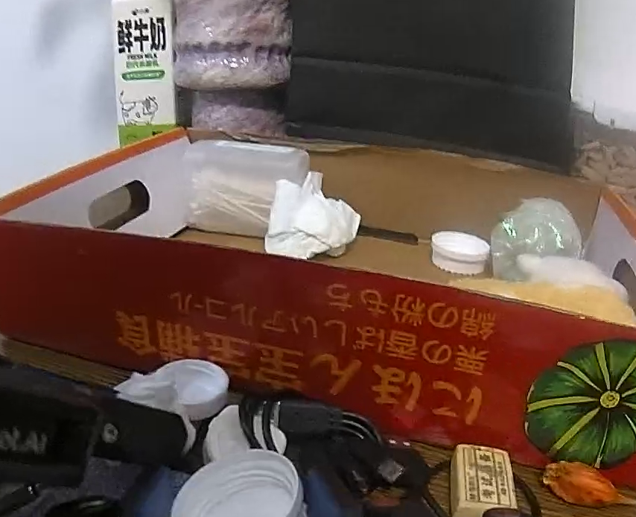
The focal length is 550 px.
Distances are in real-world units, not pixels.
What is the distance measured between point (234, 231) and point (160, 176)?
0.215 feet

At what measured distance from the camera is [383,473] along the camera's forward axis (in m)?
0.17

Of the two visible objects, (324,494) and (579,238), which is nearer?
(324,494)

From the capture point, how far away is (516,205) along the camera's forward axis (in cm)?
36.9

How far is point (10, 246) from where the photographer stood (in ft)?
0.73

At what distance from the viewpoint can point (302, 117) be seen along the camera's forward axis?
50.2 cm

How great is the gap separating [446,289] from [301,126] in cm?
36.1

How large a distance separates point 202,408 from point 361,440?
0.06 m

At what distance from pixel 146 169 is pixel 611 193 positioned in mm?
312

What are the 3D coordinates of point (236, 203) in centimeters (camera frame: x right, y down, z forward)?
(-5.6, -3.9, 38.3)

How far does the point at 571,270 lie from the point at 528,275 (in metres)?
0.02

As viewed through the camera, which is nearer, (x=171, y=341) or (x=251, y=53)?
(x=171, y=341)

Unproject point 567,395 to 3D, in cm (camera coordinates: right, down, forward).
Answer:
(8.8, 4.4, 17.6)

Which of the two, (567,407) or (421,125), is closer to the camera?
(567,407)

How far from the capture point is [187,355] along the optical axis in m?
0.22

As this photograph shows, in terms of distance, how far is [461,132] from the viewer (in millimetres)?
457

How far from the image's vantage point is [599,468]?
18.3 centimetres

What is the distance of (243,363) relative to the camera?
0.693 feet

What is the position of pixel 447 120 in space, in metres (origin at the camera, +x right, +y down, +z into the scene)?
(0.113, -0.120, 0.458)

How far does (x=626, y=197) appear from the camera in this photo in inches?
16.72

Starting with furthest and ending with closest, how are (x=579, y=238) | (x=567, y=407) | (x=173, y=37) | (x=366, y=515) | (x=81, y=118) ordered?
(x=81, y=118)
(x=173, y=37)
(x=579, y=238)
(x=567, y=407)
(x=366, y=515)

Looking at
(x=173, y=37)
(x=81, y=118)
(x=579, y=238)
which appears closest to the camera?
(x=579, y=238)

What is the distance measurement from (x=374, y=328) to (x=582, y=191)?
9.59 inches
